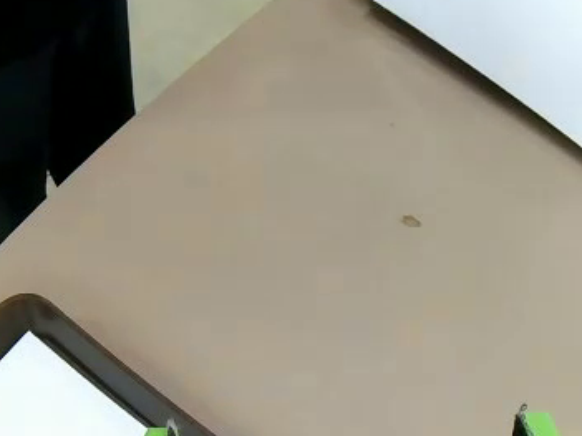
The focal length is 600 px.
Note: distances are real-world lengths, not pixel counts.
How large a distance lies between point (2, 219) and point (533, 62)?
2.201ft

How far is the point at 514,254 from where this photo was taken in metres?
0.487

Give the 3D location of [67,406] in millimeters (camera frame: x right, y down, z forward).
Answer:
(-154, 125, 373)

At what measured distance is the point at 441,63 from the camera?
0.583 meters

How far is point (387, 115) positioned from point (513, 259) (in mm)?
172

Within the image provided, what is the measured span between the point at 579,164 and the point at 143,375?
0.453m

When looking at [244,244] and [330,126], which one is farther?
[330,126]

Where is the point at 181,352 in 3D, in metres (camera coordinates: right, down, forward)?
(-0.077, 0.093, 0.406)

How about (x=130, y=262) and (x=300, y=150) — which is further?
(x=300, y=150)

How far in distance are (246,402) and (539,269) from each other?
0.275m

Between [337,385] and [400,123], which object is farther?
[400,123]

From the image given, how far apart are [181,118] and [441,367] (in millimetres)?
296

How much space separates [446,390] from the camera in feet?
1.380

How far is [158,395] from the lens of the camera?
1.224 ft

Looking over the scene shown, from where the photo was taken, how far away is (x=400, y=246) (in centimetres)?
47.3

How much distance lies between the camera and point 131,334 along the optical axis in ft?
1.334

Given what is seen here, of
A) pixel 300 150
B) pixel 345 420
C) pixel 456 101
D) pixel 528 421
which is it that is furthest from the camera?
pixel 456 101

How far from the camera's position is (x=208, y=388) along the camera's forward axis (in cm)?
39.7

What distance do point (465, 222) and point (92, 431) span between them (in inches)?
13.36

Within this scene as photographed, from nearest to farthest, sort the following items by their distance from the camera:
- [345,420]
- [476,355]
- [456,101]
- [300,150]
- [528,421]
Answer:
[528,421]
[345,420]
[476,355]
[300,150]
[456,101]

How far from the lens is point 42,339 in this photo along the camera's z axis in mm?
390

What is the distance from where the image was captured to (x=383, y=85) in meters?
0.555

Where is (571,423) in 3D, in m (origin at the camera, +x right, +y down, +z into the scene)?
(0.224, 0.162, 0.421)
